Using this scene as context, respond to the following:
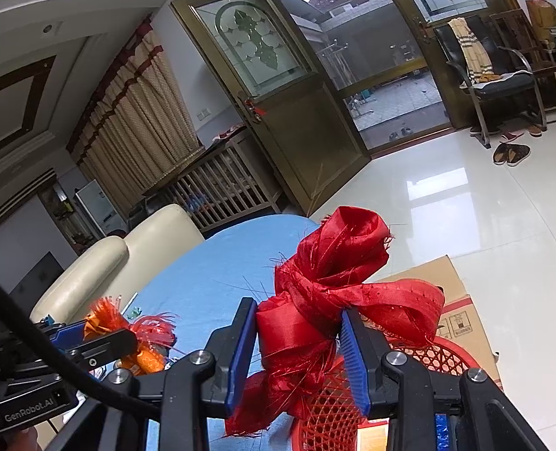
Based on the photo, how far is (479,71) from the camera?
147.5 cm

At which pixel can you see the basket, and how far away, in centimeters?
(335, 431), 25.3 centimeters

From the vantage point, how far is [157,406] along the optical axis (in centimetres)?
6.3

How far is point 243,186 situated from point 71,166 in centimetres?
377.6

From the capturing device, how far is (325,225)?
0.413 ft

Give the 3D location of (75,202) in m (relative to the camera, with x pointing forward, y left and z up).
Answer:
(3.767, 3.434, 0.404)

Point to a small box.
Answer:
(372, 448)

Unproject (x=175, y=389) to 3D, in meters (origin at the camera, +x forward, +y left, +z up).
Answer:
(0.064, 0.029, -0.045)

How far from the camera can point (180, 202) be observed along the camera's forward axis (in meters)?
2.768

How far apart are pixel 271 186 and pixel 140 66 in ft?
7.235

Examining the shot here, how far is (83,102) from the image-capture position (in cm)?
314.1

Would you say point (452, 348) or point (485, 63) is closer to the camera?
point (452, 348)

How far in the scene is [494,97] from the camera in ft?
4.092

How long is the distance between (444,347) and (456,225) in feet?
3.826

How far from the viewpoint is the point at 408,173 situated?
6.286 feet

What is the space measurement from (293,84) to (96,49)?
8.255 ft

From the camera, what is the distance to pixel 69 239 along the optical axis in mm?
3644

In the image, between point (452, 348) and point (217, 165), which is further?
point (217, 165)

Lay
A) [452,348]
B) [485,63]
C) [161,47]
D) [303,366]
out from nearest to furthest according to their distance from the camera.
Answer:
[303,366], [452,348], [485,63], [161,47]
